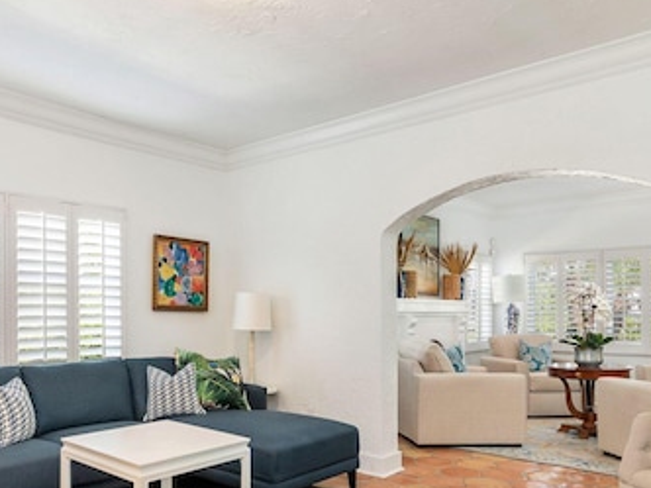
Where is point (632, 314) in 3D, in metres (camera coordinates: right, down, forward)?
(3.83, 0.95, 7.89)

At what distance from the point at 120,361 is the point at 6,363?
0.78 m

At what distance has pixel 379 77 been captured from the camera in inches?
152

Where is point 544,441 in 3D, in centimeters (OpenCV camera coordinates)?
(201, 187, 553)

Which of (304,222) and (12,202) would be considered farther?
(304,222)

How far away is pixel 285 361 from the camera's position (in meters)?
4.88

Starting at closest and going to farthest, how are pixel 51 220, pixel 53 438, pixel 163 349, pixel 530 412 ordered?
pixel 53 438 → pixel 51 220 → pixel 163 349 → pixel 530 412

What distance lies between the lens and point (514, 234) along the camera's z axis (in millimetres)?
8916

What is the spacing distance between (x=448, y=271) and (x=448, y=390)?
2.93 meters

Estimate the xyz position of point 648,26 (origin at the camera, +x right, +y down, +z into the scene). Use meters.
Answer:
(1.63, -1.10, 3.41)

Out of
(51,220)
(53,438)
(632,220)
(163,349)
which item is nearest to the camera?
(53,438)

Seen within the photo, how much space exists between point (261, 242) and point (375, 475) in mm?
2181

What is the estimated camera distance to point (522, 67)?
3.85 meters

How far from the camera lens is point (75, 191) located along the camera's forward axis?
13.6ft

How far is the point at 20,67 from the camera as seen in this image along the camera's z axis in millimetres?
3408

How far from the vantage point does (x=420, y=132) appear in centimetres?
433

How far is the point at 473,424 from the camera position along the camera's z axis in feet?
17.1

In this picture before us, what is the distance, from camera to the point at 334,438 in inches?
142

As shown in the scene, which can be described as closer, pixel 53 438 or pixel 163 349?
pixel 53 438

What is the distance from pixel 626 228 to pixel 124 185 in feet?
21.3

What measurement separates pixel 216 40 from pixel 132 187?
70.0 inches

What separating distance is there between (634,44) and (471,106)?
92cm

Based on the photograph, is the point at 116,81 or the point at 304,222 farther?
the point at 304,222
